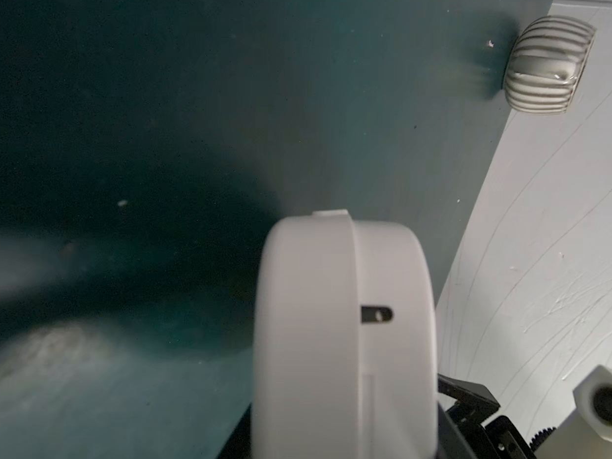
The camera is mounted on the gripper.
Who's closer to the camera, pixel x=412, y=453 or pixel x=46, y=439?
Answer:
The nearer to the camera, of pixel x=412, y=453 and pixel x=46, y=439, is pixel x=412, y=453.
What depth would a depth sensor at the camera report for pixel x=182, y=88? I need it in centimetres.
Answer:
The estimated depth of pixel x=182, y=88 from the camera is 8.3 cm.
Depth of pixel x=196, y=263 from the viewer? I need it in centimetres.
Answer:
Looking through the camera, pixel x=196, y=263 is about 10.9 cm away.
